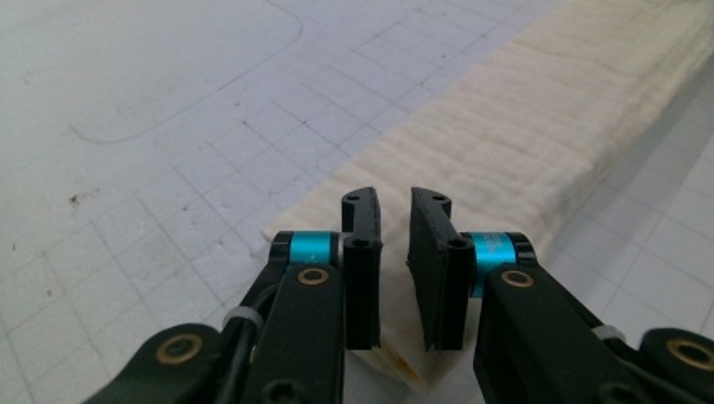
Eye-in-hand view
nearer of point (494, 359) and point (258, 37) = point (494, 359)
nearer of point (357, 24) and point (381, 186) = point (381, 186)
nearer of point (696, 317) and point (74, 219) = point (696, 317)
